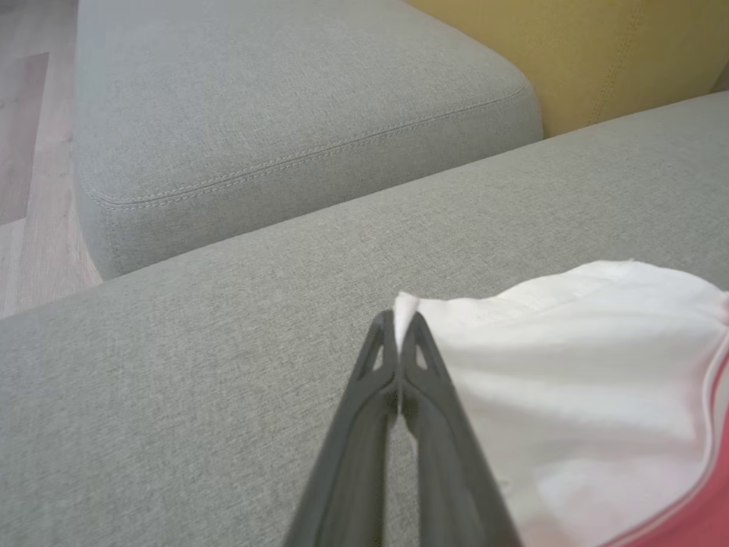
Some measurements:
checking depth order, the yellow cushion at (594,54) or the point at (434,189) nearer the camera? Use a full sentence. In the depth comparison of the yellow cushion at (594,54) and the point at (434,189), the closer one is the point at (434,189).
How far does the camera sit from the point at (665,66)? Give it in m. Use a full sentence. The point at (665,66) appears at a camera distance of 0.445 m.
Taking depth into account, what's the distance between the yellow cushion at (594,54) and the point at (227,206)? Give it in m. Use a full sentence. Measured point to point, the yellow cushion at (594,54) and the point at (227,206) are 0.472 m apart.
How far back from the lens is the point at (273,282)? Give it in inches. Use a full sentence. Seen from the camera, the point at (273,282) lies at a depth of 8.4 in.
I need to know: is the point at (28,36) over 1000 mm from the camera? yes
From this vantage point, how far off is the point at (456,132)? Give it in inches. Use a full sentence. The point at (456,132) appears at a camera distance of 16.6 in.
